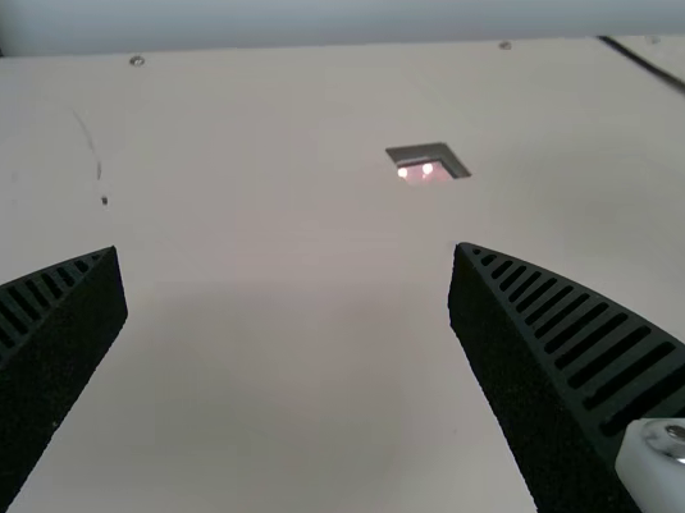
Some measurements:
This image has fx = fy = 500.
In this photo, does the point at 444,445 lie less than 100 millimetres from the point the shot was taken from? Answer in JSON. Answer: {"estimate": false}
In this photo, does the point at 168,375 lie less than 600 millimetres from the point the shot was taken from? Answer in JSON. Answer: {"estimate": true}
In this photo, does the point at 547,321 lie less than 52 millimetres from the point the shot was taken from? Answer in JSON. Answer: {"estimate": false}
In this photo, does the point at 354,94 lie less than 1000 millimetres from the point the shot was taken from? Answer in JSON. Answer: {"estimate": true}
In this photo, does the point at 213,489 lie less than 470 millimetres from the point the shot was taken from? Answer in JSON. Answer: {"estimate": true}
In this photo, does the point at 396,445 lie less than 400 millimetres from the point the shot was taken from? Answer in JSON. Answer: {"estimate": true}
